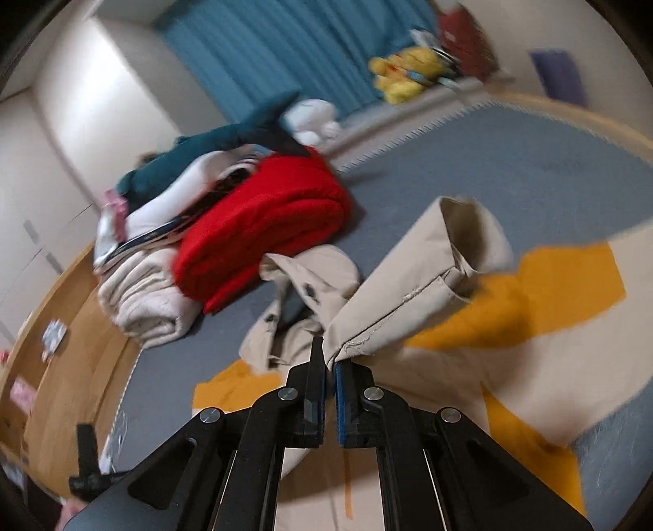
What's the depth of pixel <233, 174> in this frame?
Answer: 66.5 centimetres from the camera.
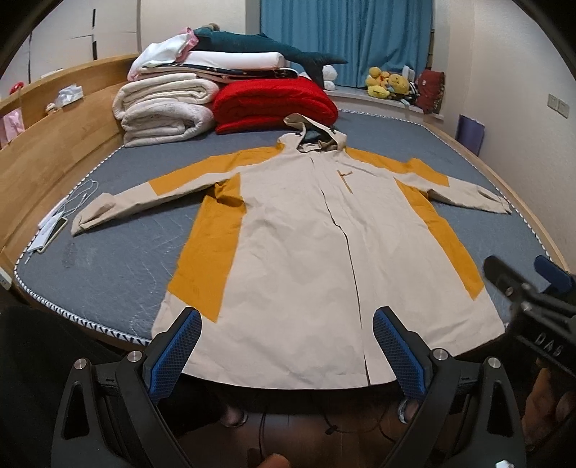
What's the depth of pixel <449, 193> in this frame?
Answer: 57.8 centimetres from the camera.
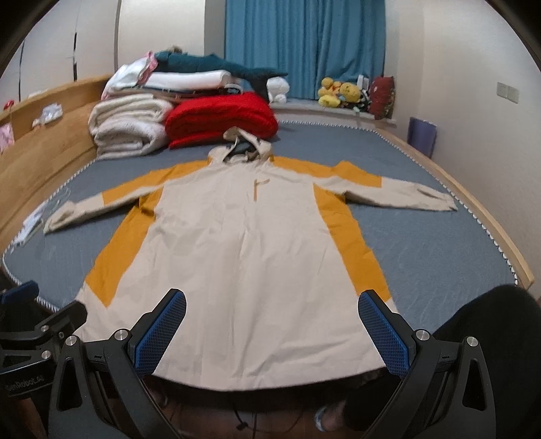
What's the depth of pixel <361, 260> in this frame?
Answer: 38.1 centimetres from the camera.
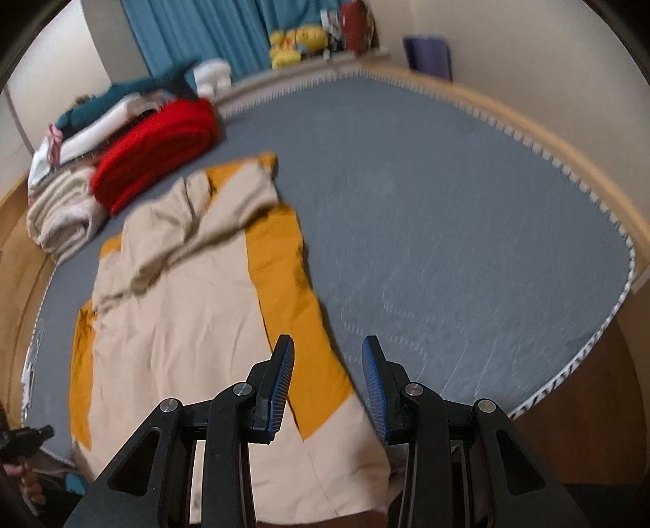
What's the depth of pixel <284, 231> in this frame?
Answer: 39.8 centimetres from the camera.
